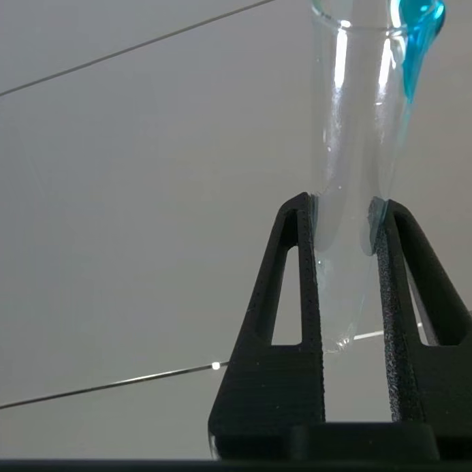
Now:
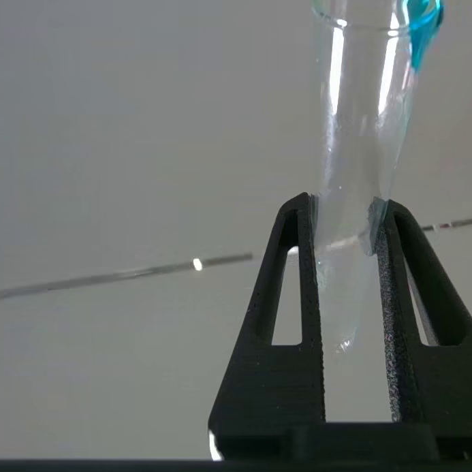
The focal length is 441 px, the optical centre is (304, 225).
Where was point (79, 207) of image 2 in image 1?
[96, 315]
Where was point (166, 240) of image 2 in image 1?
[175, 343]
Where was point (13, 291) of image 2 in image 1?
[29, 400]
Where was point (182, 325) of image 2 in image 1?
[189, 430]
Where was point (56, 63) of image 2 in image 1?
[85, 188]
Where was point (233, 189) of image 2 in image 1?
[238, 292]
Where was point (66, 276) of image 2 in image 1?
[80, 383]
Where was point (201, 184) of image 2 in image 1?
[209, 290]
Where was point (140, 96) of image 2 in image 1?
[156, 213]
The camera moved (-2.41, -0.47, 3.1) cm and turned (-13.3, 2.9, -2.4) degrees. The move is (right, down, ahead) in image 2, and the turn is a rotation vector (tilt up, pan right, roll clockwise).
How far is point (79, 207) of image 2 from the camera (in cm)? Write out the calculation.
In image 1: (96, 315)
Lens distortion: small
Corrected for the turn = (96, 315) rotated by (13.3, -2.9, 2.4) degrees = (71, 203)
Disparity in x = 71 - 79 = -8 px, too small to triangulate
Depth: about 44.5 cm
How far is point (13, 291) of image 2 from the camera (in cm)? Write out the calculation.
In image 1: (29, 400)
Lens distortion: small
Corrected for the turn = (29, 400) rotated by (13.3, -2.9, 2.4) degrees = (10, 282)
Disparity in y = 282 - 291 = -9 px, too small to triangulate
Depth: about 46.1 cm
